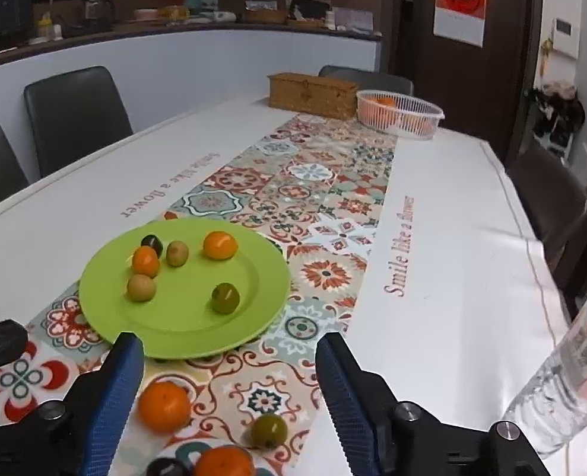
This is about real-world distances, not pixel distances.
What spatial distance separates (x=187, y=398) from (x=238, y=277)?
0.168 metres

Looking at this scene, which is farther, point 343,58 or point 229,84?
point 229,84

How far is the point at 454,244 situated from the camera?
1.659 feet

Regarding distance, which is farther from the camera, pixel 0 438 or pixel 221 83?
pixel 221 83

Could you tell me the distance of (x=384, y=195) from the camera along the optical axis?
60.9 centimetres

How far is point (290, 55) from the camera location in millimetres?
1843

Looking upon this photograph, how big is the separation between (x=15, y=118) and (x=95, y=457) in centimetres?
119.5

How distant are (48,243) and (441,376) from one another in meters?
0.493

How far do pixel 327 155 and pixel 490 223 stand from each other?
356mm

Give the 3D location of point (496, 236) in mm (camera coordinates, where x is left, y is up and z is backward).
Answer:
(-337, 2, -537)

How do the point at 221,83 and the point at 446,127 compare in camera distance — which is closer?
the point at 221,83

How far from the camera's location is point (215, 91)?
195.5 centimetres

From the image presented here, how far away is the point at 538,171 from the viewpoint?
26.18 inches

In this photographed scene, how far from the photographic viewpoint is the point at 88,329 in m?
0.304

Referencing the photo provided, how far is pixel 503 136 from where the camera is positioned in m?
2.074

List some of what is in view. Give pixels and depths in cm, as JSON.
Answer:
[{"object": "patterned runner", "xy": [320, 211], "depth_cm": 53.8}, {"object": "wicker box", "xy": [312, 89], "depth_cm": 99.3}, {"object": "green-yellow fruit", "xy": [269, 430], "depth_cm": 22.9}, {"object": "white basket", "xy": [400, 112], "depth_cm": 88.0}, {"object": "white tablecloth", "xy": [450, 307], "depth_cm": 39.2}, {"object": "dark plum", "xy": [170, 474], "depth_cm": 19.1}]

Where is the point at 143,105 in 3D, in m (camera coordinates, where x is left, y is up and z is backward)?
(0.632, 0.585, -1.419)

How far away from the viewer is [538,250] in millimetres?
509
